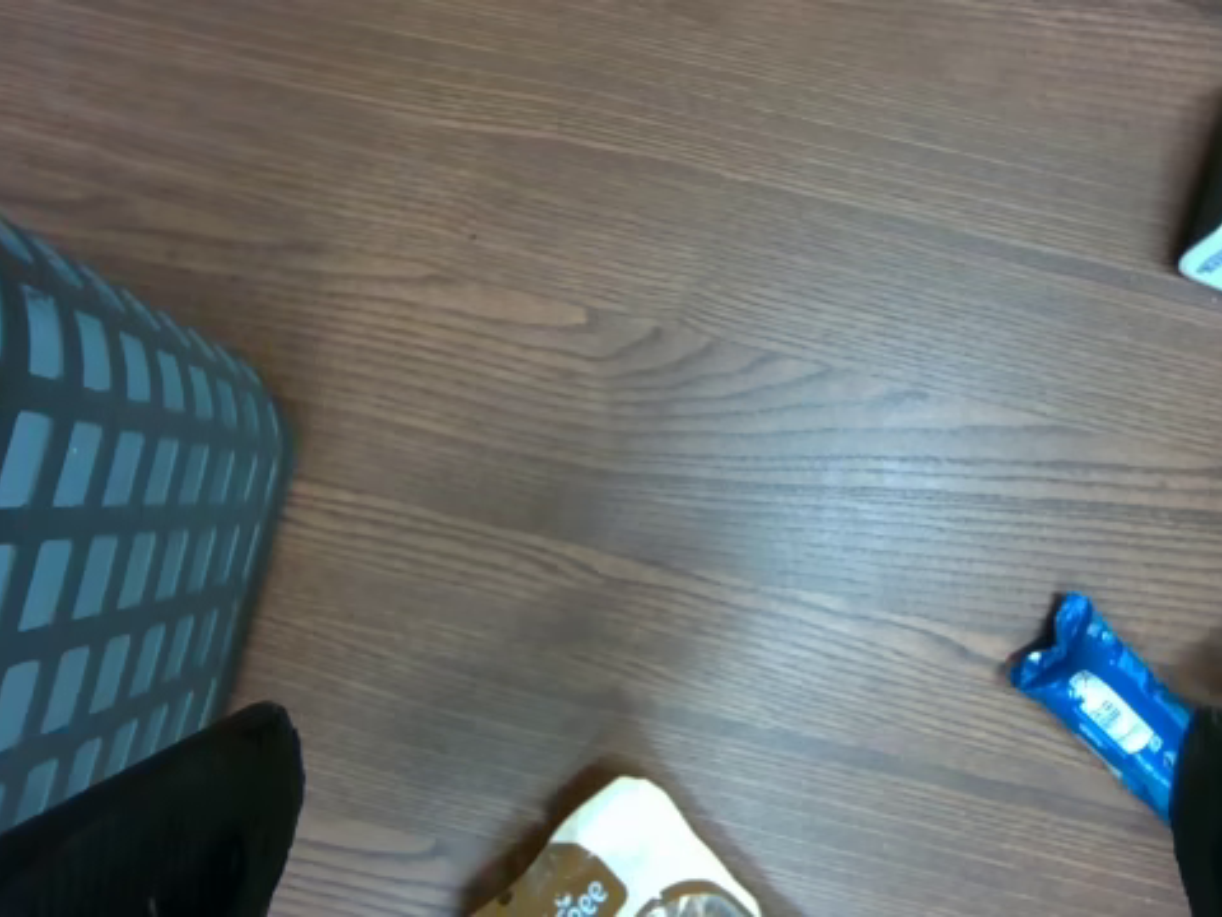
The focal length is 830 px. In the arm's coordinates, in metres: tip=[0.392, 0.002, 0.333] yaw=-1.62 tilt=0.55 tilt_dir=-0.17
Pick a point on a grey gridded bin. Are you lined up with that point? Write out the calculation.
Grey gridded bin: at (95, 431)
Spot straight below the gripper: (675, 582)
Error right in the picture ≈ -0.175 m
Error up in the picture ≈ 0.053 m
Picture right, in the arm's axes = (cos(yaw), sin(yaw)) = (cos(-1.62), sin(-1.62)) = (-0.049, -0.999)
Picture up, in the arm's axes = (-sin(yaw), cos(yaw)) = (0.999, -0.049)
Move = error right × picture right + error up × picture up = -0.175 × (-0.049, -0.999) + 0.053 × (0.999, -0.049) = (0.062, 0.172) m
Goal = tip + move = (0.392, 0.002) + (0.062, 0.172) = (0.454, 0.174) m
Distance to move = √(0.062² + 0.172²) = 0.183 m
Lined up (within 0.02 m)? 0.183 ≥ 0.02, so no
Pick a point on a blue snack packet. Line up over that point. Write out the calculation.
Blue snack packet: at (1090, 678)
Spot straight below the gripper: (675, 582)
Error right in the picture ≈ 0.210 m
Error up in the picture ≈ -0.047 m
Picture right, in the arm's axes = (cos(yaw), sin(yaw)) = (cos(-1.62), sin(-1.62)) = (-0.049, -0.999)
Picture up, in the arm's axes = (-sin(yaw), cos(yaw)) = (0.999, -0.049)
Move = error right × picture right + error up × picture up = 0.210 × (-0.049, -0.999) + (-0.047) × (0.999, -0.049) = (-0.057, -0.207) m
Goal = tip + move = (0.392, 0.002) + (-0.057, -0.207) = (0.335, -0.205) m
Distance to move = √((-0.057)² + (-0.207)²) = 0.215 m
Lined up already (within 0.02 m)? 0.215 ≥ 0.02, so no
